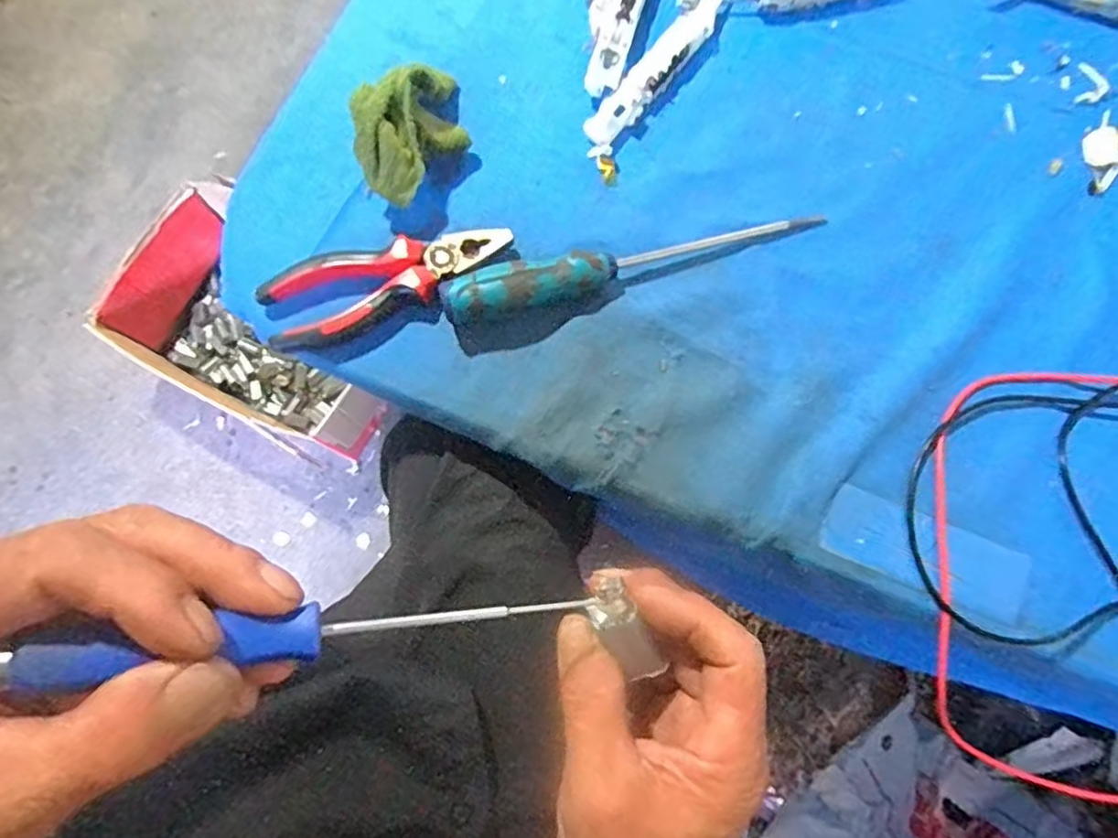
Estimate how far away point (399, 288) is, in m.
0.396
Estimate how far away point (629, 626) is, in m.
0.254
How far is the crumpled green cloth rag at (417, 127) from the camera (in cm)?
41.4
